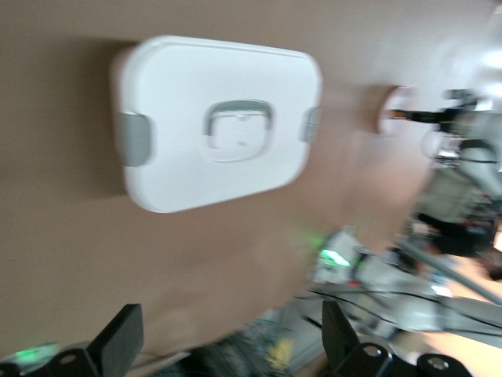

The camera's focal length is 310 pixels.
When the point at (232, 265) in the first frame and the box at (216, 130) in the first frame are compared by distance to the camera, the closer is the box at (216, 130) in the first frame.
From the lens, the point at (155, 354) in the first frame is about 31.5 inches away.
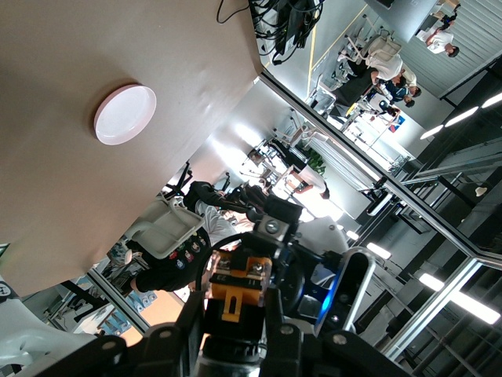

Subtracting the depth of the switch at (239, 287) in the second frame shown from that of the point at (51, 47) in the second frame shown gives 12.4 inches.
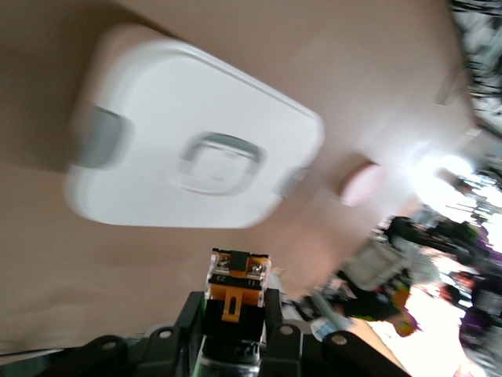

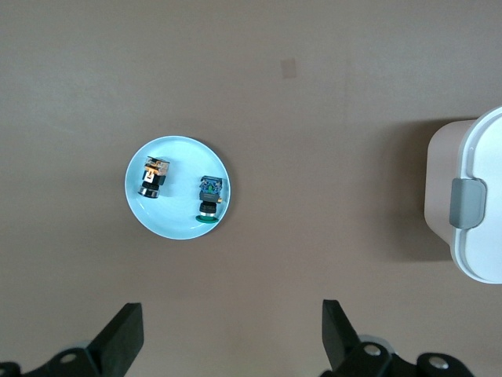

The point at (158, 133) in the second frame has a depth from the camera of 39.5 inches.
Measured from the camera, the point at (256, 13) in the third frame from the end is 37.7 inches away.
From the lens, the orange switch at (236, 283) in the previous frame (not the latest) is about 5.9 inches away.
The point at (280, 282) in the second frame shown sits 14.4 inches from the camera.
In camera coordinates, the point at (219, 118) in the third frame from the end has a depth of 52.2 inches.
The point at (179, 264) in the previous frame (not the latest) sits 31.7 inches from the camera.
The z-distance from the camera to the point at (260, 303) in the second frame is 5.9 inches.
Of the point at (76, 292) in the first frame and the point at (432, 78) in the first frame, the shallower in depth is the point at (76, 292) in the first frame.
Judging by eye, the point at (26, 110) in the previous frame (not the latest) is 15.0 inches from the camera.
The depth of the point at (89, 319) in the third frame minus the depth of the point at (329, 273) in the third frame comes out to -35.5 inches.
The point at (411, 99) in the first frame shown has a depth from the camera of 41.1 inches.
